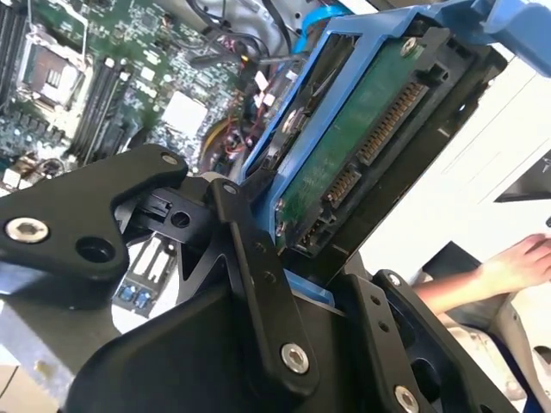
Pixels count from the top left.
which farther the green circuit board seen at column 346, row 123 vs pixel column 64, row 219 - The green circuit board seen at column 346, row 123
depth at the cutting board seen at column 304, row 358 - No cutting board in this image
